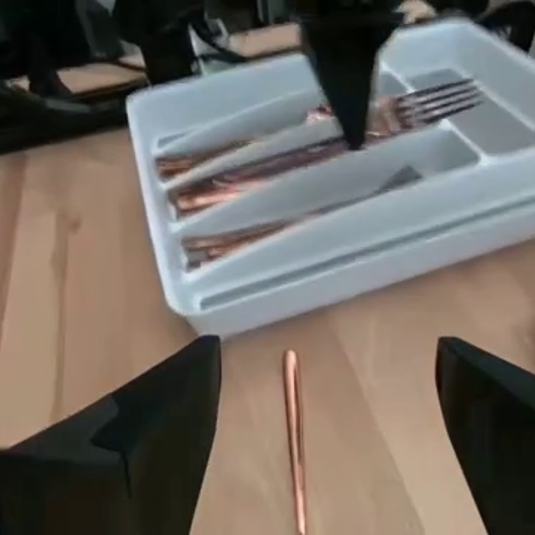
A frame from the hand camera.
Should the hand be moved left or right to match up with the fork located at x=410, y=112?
Right
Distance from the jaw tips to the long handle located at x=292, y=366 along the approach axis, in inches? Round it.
Around 7 in
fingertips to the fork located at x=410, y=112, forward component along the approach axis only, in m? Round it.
Around 0.36 m
